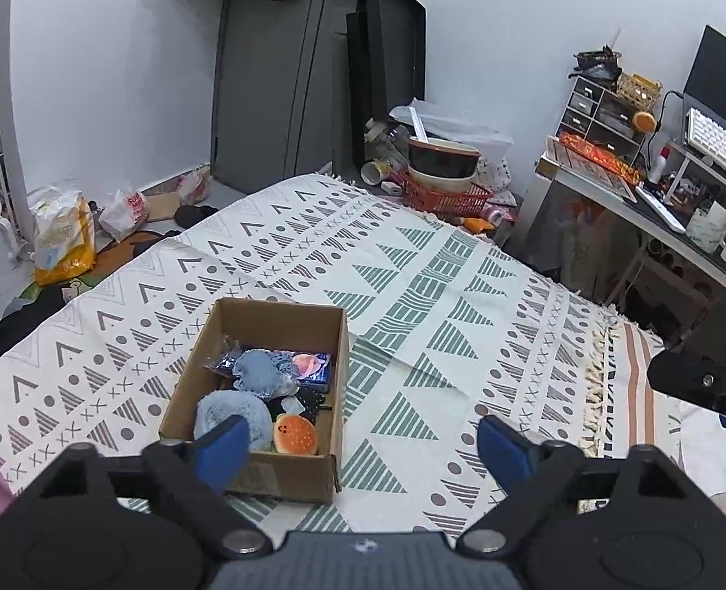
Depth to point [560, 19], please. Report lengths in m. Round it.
0.84 metres.
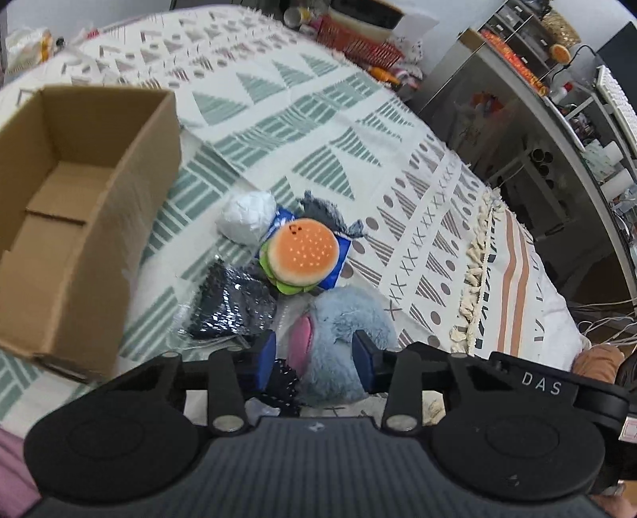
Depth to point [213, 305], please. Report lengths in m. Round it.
0.20 metres.
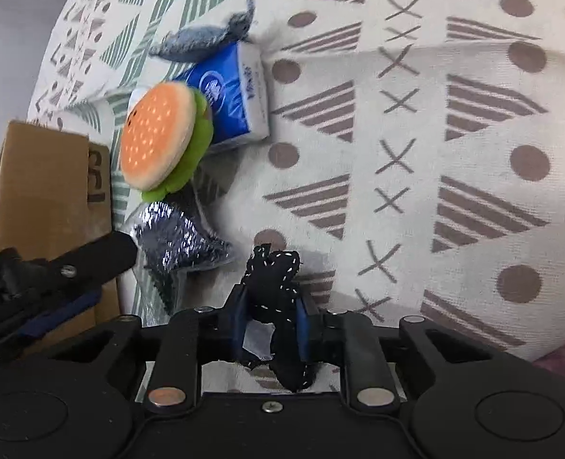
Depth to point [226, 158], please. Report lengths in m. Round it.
0.20 metres.
